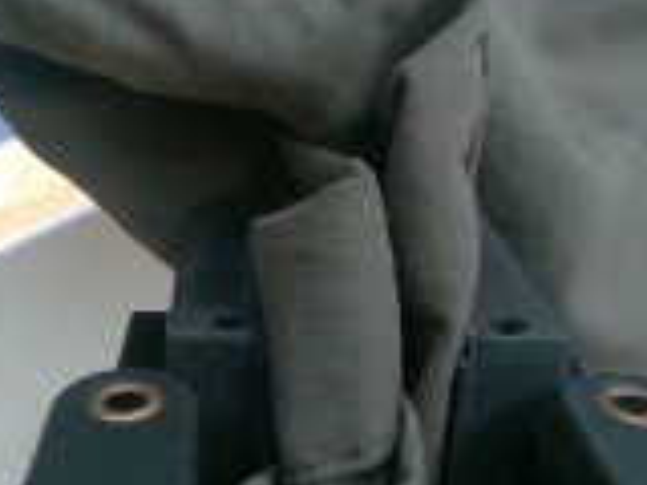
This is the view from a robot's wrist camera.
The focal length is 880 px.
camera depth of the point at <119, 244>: 0.246 meters
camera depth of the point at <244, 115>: 0.101 meters
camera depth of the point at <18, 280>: 0.226 meters
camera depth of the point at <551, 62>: 0.167 meters
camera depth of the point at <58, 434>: 0.068 meters
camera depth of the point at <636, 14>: 0.170 meters
